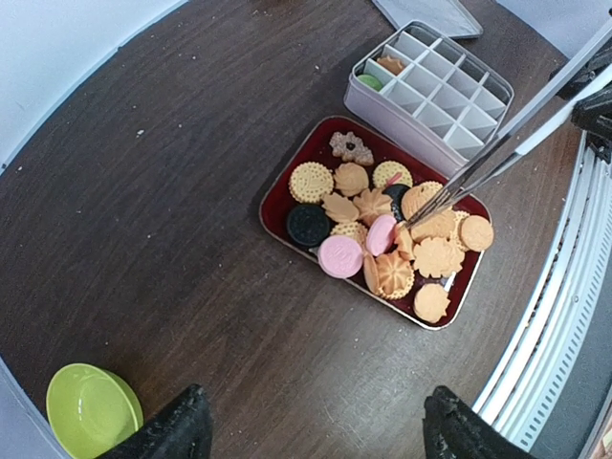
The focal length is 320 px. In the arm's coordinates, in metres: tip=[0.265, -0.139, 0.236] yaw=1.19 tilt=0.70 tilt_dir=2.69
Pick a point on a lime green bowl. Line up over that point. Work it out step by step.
Lime green bowl: pixel (94, 411)
Where the gripper would land: (301, 353)
Offset right in the image: about -0.227 m
Offset up in the image: about -0.086 m
Image right, in the arm's axes = (cos(yaw), sin(yaw)) = (cos(1.19), sin(1.19)) = (0.372, 0.928)
Image up, in the arm's axes = (-sin(yaw), cos(yaw)) = (-0.928, 0.372)
Move = offset right * image right + offset up * image up = -0.227 * (0.372, 0.928) + (-0.086) * (-0.928, 0.372) = (-0.005, -0.243) m
New position = tip + move = (0.265, -0.139) + (-0.005, -0.243) = (0.260, -0.382) m
Length of the move = sqrt((-0.005)^2 + (-0.243)^2) = 0.243 m
Lined up already (within 0.02 m)? 0.243 >= 0.02, so no
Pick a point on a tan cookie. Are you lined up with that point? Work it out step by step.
Tan cookie: pixel (311, 181)
Where the gripper would land: (301, 353)
Offset right in the image: about 0.006 m
Offset up in the image: about 0.180 m
Image right, in the arm's axes = (cos(yaw), sin(yaw)) = (cos(1.19), sin(1.19)) = (0.372, 0.928)
Image up, in the arm's axes = (-sin(yaw), cos(yaw)) = (-0.928, 0.372)
Move = offset right * image right + offset up * image up = 0.006 * (0.372, 0.928) + 0.180 * (-0.928, 0.372) = (-0.165, 0.073) m
New position = tip + move = (0.265, -0.139) + (-0.165, 0.073) = (0.100, -0.066) m
Length of the move = sqrt((-0.165)^2 + 0.073^2) = 0.180 m
Lined up (within 0.02 m)? 0.180 >= 0.02, so no
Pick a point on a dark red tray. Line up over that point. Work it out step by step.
Dark red tray: pixel (316, 148)
Where the gripper would land: (301, 353)
Offset right in the image: about 0.012 m
Offset up in the image: about 0.227 m
Image right, in the arm's axes = (cos(yaw), sin(yaw)) = (cos(1.19), sin(1.19)) = (0.372, 0.928)
Image up, in the arm's axes = (-sin(yaw), cos(yaw)) = (-0.928, 0.372)
Move = offset right * image right + offset up * image up = 0.012 * (0.372, 0.928) + 0.227 * (-0.928, 0.372) = (-0.206, 0.096) m
New position = tip + move = (0.265, -0.139) + (-0.206, 0.096) = (0.059, -0.043) m
Length of the move = sqrt((-0.206)^2 + 0.096^2) = 0.227 m
Lined up already (within 0.02 m)? 0.227 >= 0.02, so no
